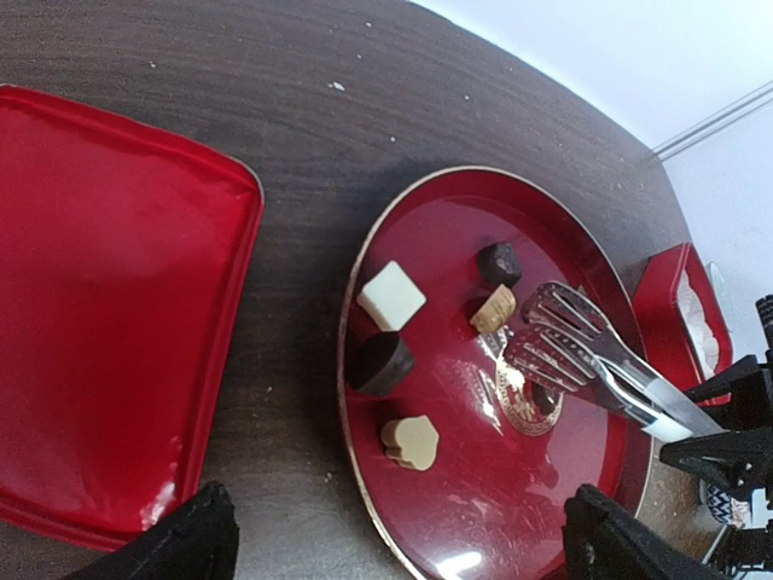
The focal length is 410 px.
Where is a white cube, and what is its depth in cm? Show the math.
Position in the image: (390, 296)
Endpoints: (372, 277), (408, 318)
Apparent size = √((408 − 372)² + (318 − 277)²) = 55 px
Actual size ≈ 2.7 cm
Depth = focal length × actual size / apparent size = 410 × 2.7 / 55 = 20.1 cm
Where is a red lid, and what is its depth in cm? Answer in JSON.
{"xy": [129, 222], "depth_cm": 15.7}
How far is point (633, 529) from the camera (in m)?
0.066
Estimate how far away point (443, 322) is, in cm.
23.7
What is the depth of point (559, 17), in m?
0.404
